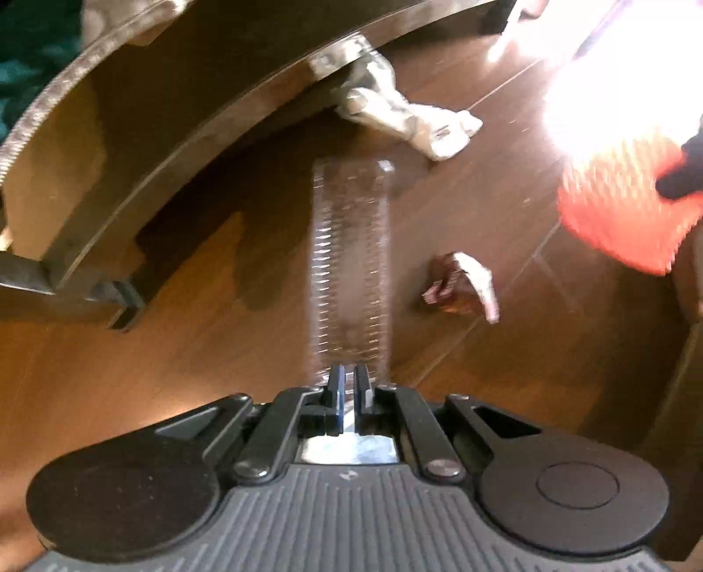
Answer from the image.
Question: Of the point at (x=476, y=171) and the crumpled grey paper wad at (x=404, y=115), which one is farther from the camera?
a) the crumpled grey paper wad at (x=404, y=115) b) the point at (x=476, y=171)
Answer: b) the point at (x=476, y=171)

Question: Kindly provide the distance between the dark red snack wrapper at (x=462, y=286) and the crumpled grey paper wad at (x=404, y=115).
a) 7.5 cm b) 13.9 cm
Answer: b) 13.9 cm

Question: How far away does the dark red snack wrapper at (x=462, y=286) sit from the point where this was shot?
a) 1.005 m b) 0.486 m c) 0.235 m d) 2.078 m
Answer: c) 0.235 m

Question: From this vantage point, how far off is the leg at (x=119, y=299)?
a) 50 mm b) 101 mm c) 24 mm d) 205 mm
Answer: d) 205 mm

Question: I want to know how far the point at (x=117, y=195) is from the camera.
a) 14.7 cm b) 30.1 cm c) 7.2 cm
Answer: a) 14.7 cm

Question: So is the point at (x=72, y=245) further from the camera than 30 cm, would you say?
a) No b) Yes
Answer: a) No

